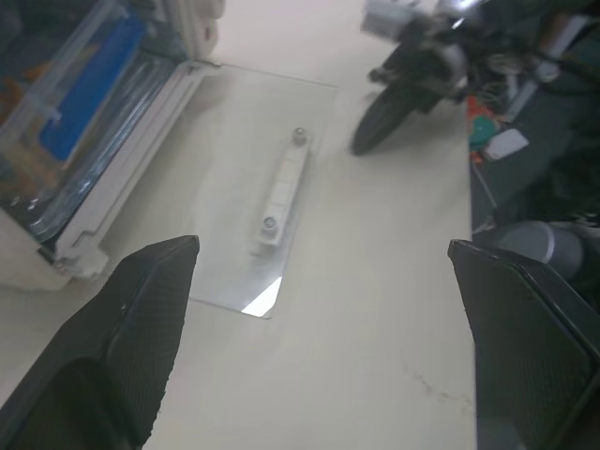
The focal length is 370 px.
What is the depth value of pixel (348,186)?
about 12.4 in
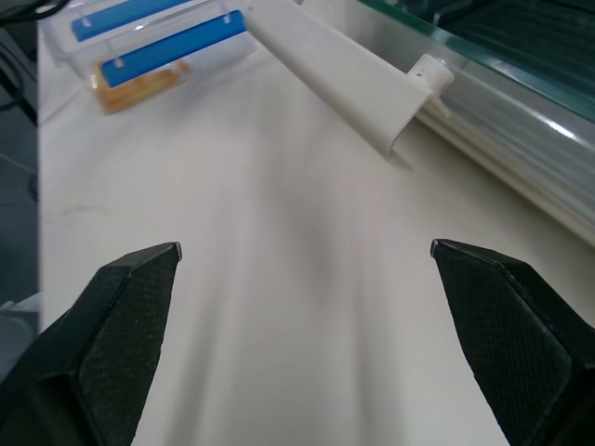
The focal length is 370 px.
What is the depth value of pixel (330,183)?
about 9.9 in
